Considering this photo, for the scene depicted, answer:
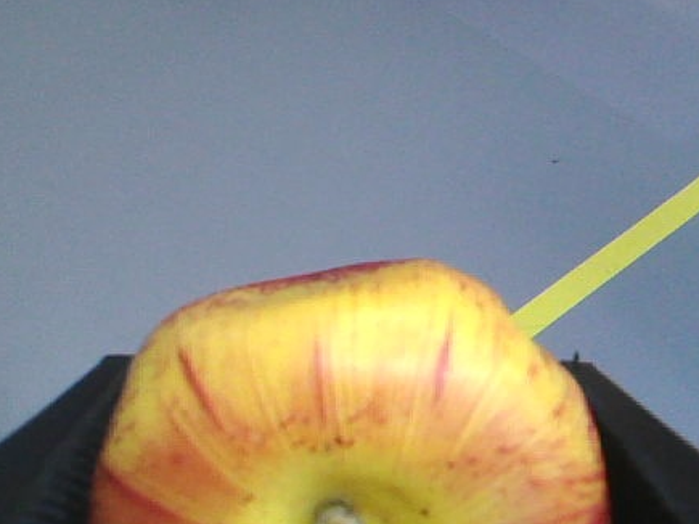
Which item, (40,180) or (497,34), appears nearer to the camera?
(40,180)

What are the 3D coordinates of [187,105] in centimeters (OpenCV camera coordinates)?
(-37.7, -36.5, 183.3)

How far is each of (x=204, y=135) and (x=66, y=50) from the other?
0.55 meters

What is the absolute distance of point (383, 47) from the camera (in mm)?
1901

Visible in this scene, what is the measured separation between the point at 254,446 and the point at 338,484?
0.035 ft

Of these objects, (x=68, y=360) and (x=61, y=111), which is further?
(x=61, y=111)

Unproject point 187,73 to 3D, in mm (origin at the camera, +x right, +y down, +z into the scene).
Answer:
(-394, -460, 1915)

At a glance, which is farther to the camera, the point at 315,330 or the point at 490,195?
the point at 490,195

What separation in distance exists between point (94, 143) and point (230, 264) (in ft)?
1.69

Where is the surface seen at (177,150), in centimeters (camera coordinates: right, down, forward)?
(-37.6, -24.5, 173.3)

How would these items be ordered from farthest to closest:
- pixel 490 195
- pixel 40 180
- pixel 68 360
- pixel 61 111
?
pixel 61 111 > pixel 40 180 > pixel 490 195 > pixel 68 360

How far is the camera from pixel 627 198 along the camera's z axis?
4.964 feet

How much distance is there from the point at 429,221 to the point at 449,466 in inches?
57.02

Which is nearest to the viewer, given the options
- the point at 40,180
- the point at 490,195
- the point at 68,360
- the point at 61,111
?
the point at 68,360

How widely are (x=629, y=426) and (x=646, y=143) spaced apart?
162.8 centimetres

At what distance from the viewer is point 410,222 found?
1531mm

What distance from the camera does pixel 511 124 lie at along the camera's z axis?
5.512 ft

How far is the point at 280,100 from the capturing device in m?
1.81

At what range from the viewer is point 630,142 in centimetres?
160.9

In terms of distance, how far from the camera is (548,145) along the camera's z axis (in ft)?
5.33

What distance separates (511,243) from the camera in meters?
1.47

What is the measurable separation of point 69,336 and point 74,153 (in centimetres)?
50.8

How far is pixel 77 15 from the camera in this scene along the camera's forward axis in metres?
2.13
